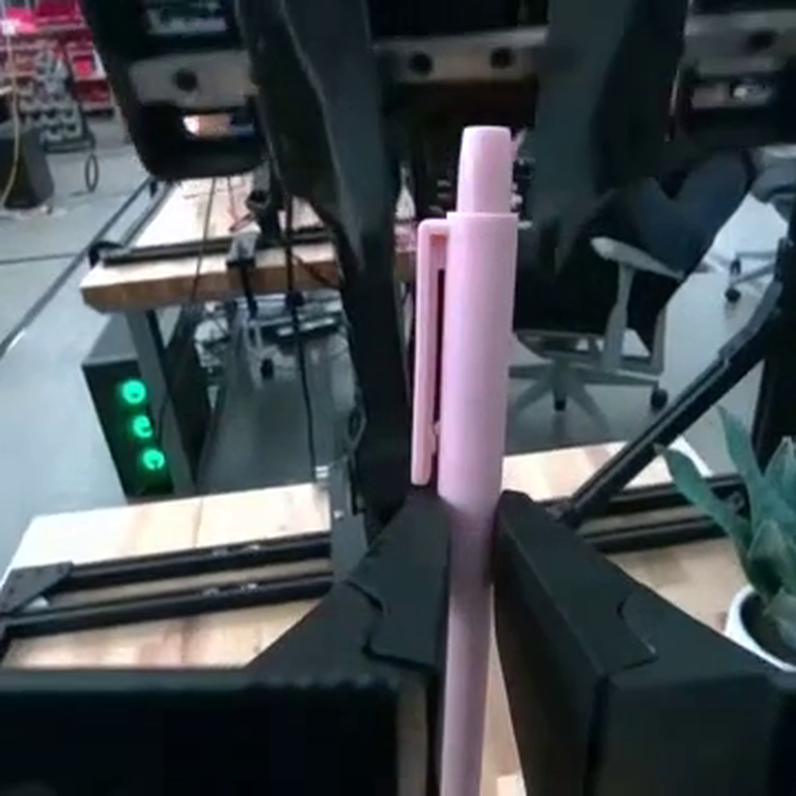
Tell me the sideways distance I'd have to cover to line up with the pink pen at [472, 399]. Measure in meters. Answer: It's 0.002 m to the left.
